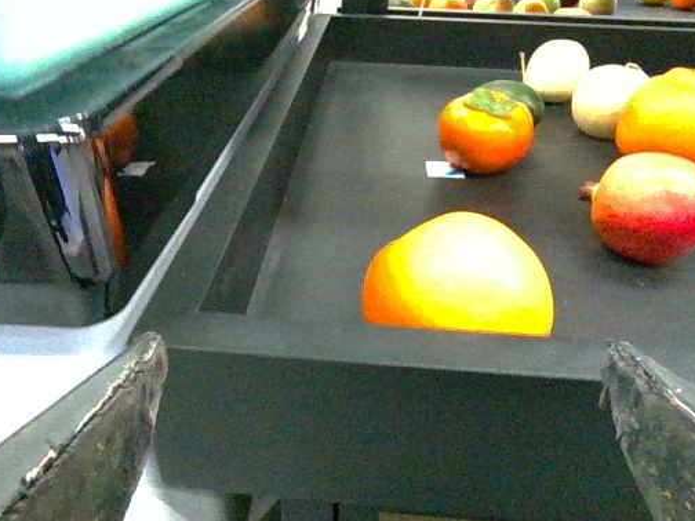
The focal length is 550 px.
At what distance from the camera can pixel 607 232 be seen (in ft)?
1.245

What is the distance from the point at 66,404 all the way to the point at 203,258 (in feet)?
0.545

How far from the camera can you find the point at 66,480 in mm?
69

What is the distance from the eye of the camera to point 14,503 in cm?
6.0

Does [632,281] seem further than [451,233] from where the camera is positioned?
Yes

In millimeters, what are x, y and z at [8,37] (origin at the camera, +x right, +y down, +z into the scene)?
(-110, -72, 172)

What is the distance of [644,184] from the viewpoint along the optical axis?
361 millimetres

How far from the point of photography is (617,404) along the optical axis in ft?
0.323

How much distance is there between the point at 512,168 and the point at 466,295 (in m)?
0.334

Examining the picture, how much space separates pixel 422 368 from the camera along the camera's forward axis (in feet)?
0.617

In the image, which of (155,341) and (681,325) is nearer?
(155,341)

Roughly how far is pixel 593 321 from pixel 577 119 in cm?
34.7

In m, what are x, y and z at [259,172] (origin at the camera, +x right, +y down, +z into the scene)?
(-0.054, -0.055, 0.339)

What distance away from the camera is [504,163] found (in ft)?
1.654

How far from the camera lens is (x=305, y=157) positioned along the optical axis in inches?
21.23

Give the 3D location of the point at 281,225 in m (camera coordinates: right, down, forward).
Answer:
(-0.051, -0.028, 0.427)

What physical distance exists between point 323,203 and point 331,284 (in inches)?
4.84

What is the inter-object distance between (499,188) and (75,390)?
1.520ft

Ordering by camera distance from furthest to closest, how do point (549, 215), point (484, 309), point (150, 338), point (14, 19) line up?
1. point (549, 215)
2. point (484, 309)
3. point (14, 19)
4. point (150, 338)

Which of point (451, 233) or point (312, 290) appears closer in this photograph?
point (451, 233)

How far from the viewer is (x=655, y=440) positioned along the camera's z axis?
0.287ft

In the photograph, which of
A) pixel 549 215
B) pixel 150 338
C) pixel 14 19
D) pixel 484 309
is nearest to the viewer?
pixel 150 338

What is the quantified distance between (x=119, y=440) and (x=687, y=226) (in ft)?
1.225
